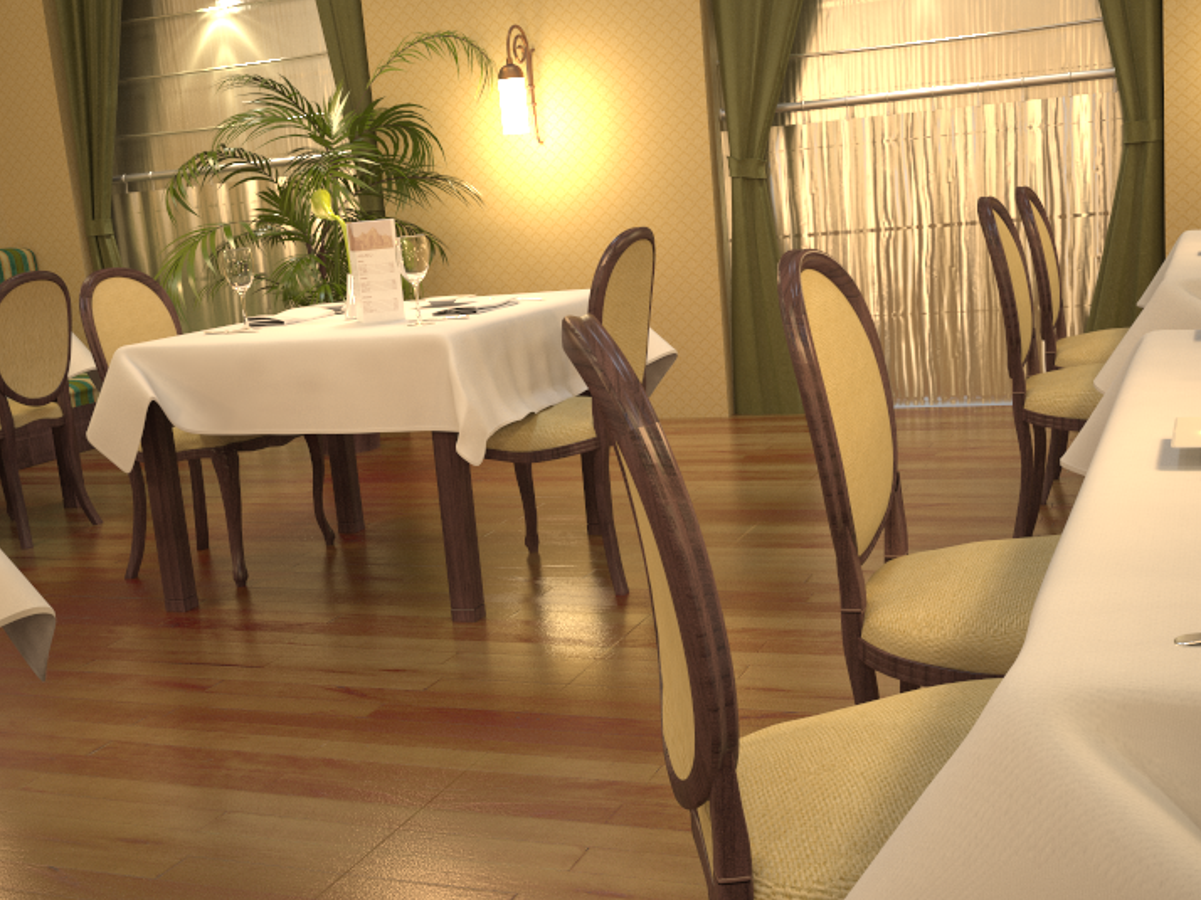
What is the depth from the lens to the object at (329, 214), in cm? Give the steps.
Edges: (314, 189), (355, 318)
Real size across the line of sight ≈ 39.0 cm
Apparent size = √((355 − 314)² + (318 − 189)²) = 135 px
Focal length ≈ 1490 px
Depth = focal length × real size / apparent size = 1490 × 39.0 / 135 = 430.4 cm
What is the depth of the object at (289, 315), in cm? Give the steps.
Edges: (248, 325), (341, 312)
Real size across the line of sight ≈ 28.1 cm
Apparent size = √((341 − 248)² + (325 − 312)²) = 94 px
Depth = focal length × real size / apparent size = 1490 × 28.1 / 94 = 445.4 cm
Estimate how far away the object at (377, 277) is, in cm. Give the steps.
Edges: (370, 220), (382, 322)
Real size across the line of sight ≈ 28.2 cm
Apparent size = √((382 − 370)² + (322 − 220)²) = 103 px
Depth = focal length × real size / apparent size = 1490 × 28.2 / 103 = 407.9 cm
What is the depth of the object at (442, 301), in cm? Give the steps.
Edges: (417, 302), (474, 298)
Real size across the line of sight ≈ 17.4 cm
Apparent size = √((474 − 417)² + (302 − 298)²) = 57 px
Depth = focal length × real size / apparent size = 1490 × 17.4 / 57 = 454.8 cm
